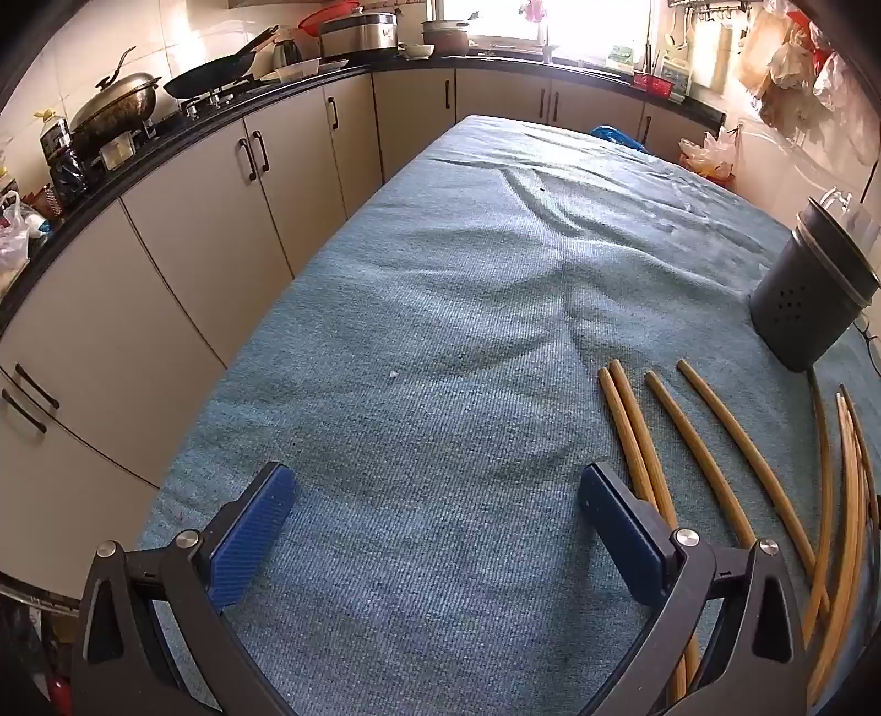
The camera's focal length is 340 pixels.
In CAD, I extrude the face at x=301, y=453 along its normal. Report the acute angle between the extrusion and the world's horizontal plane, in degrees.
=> 90 deg
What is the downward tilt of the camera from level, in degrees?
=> 53 deg
